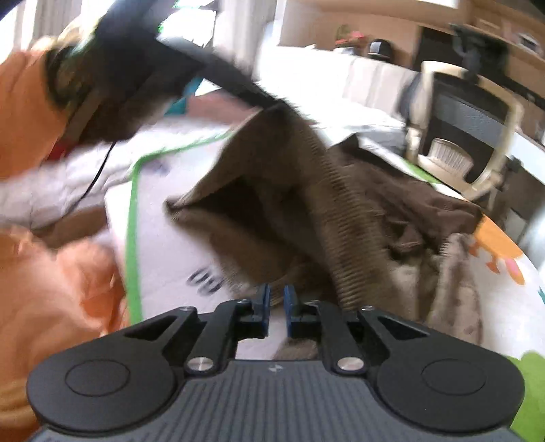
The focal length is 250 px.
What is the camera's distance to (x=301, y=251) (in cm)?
24.3

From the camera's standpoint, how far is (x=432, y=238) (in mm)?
268

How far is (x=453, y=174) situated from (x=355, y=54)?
1245 mm

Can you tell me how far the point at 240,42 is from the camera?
2301 mm

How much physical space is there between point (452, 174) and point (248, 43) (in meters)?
2.61

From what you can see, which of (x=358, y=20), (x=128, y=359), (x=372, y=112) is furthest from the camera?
(x=358, y=20)

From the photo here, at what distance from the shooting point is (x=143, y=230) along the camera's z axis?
25.6 cm

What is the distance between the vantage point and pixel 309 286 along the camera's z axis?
8.66 inches

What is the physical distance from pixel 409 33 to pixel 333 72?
788 mm

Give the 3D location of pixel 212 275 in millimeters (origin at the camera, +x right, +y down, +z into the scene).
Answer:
(-56, 41, 222)

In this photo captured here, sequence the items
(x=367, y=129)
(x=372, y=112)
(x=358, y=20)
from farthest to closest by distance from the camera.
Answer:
(x=358, y=20), (x=372, y=112), (x=367, y=129)

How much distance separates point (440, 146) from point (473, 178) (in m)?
0.20

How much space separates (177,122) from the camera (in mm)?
654

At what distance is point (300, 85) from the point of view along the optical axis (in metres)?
1.75

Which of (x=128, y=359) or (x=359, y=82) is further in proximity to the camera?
(x=359, y=82)

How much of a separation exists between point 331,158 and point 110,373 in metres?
0.18

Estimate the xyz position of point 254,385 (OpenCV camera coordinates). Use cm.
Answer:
(-0.4, 3.4, 4.9)

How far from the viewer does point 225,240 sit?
0.844ft

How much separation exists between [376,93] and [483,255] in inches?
54.69

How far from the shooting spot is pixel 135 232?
25.3 centimetres

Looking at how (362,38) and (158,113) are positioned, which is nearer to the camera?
(158,113)

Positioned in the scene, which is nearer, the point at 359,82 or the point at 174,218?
the point at 174,218

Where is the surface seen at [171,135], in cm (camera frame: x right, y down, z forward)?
(-25.3, -23.3, 56.0)
